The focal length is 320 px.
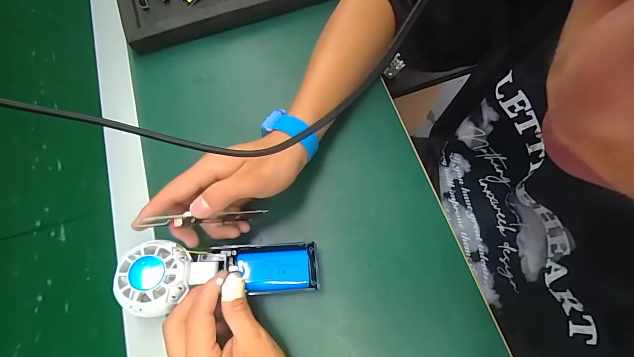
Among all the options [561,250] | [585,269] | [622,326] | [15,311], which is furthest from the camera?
[15,311]

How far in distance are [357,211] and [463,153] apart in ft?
0.495

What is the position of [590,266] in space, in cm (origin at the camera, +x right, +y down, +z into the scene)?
(20.5, 6.6, 23.6)

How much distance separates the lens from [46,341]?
0.991 ft

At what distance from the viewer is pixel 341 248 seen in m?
0.327

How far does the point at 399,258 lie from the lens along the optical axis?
323mm

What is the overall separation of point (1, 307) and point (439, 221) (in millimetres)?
456

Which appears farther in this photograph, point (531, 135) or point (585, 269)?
point (531, 135)

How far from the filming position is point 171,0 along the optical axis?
418 millimetres

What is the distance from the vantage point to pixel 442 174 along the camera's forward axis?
0.405 metres

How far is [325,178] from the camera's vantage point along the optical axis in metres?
0.328

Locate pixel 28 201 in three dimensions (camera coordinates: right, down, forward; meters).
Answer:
(-0.318, 0.025, 0.346)

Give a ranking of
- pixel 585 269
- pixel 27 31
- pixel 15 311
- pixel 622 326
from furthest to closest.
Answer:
pixel 27 31 → pixel 15 311 → pixel 585 269 → pixel 622 326

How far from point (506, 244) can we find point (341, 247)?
17.3 cm

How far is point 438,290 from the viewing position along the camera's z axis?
12.34 inches

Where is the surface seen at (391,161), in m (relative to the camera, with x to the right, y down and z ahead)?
(0.077, -0.018, 0.327)

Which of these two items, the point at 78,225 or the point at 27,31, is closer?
the point at 78,225

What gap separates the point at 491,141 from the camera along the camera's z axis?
1.083ft

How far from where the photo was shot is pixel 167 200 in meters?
0.260

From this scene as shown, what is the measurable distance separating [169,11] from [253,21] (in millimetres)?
111

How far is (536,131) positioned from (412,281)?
0.181 metres

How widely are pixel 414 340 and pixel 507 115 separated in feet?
0.756

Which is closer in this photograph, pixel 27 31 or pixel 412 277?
pixel 412 277
